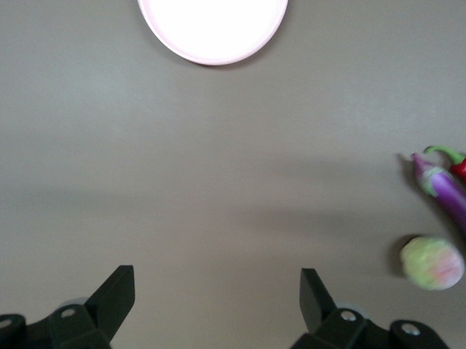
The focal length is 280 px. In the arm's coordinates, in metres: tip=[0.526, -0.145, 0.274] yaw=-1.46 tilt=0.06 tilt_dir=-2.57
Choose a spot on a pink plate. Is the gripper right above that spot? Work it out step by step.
Pink plate: pixel (212, 29)
Spot straight below the gripper: (223, 192)
Gap right in the picture ≈ -0.009 m
Gap up in the picture ≈ 0.231 m
Picture right, in the arm's axes = (cos(yaw), sin(yaw)) = (cos(-1.46), sin(-1.46)) = (0.111, -0.994)
Picture up, in the arm's axes = (-sin(yaw), cos(yaw)) = (0.994, 0.111)
Move = gap right * picture right + gap up * picture up = -0.009 * (0.111, -0.994) + 0.231 * (0.994, 0.111) = (0.229, 0.035) m
Goal = tip + move = (0.526, -0.145) + (0.229, 0.035) = (0.755, -0.110) m
Distance to move = sqrt(0.229^2 + 0.035^2) = 0.232 m
Lined up (within 0.02 m)? 0.232 >= 0.02, so no
